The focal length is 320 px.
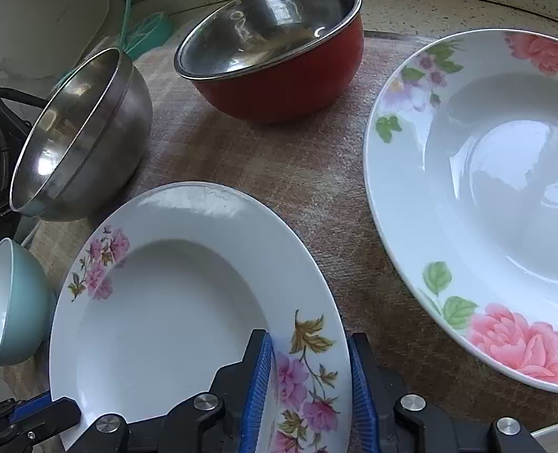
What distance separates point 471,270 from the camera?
0.10 m

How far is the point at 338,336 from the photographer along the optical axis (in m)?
0.11

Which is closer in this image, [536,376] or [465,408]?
[536,376]

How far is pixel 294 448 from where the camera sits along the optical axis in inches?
3.93

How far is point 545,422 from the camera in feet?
0.26

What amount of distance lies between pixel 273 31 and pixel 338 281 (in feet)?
0.57

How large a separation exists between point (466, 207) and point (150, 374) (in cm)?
18.2

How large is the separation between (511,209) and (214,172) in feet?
0.55

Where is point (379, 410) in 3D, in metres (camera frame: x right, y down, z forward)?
(0.026, 0.047, 0.072)

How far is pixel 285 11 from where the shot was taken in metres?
0.19

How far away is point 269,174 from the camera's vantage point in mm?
180

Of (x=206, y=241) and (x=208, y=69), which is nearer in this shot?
(x=206, y=241)

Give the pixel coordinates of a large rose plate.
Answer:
[535, 200]

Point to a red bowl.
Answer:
[277, 51]

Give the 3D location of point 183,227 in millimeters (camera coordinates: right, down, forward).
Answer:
(-48, 0, 159)

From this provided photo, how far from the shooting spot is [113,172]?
0.649ft

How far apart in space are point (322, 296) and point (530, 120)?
14.7cm

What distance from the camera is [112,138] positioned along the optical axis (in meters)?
0.18

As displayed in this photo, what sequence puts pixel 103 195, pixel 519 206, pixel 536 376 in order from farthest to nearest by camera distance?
pixel 103 195, pixel 519 206, pixel 536 376
